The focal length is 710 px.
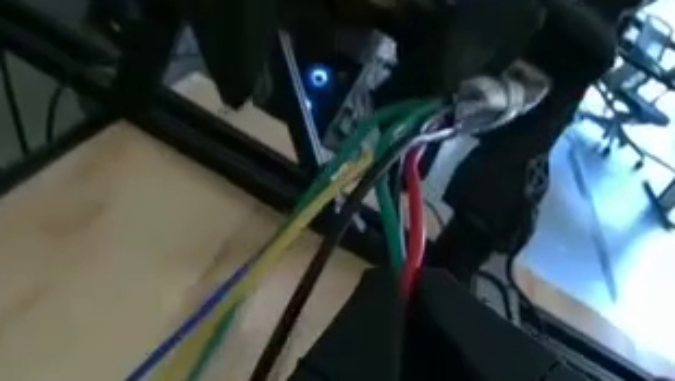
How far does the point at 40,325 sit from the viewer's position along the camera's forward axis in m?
0.461

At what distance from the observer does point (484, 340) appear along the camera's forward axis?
0.078 metres

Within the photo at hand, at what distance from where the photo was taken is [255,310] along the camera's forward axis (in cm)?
56.5

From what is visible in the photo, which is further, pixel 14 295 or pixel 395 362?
pixel 14 295

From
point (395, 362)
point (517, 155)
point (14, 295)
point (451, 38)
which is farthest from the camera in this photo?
point (517, 155)

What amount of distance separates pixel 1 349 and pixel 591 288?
2.493 meters

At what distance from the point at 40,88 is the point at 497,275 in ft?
1.581

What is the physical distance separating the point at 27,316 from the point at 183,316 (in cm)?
11.0

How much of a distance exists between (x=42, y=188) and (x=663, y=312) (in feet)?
9.089

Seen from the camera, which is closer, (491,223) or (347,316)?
(347,316)

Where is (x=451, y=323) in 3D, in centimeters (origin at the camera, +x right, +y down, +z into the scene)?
(1.4, 1.6, 8.3)

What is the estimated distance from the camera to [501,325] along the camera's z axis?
0.082 m

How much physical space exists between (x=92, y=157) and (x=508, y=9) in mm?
480

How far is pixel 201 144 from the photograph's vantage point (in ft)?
2.266

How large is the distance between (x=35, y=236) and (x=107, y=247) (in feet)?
0.170

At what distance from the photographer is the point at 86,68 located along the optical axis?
660 mm

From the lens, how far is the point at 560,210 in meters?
3.107

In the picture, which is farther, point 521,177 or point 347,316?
point 521,177

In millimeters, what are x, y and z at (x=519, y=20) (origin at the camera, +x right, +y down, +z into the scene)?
(62, -58, 235)

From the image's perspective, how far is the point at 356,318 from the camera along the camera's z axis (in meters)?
0.085

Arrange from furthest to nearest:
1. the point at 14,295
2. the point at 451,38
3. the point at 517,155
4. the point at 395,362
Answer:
the point at 517,155, the point at 14,295, the point at 451,38, the point at 395,362

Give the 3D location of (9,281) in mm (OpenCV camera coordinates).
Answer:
(-219, 61, 476)

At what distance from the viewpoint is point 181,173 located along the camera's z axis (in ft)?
2.209
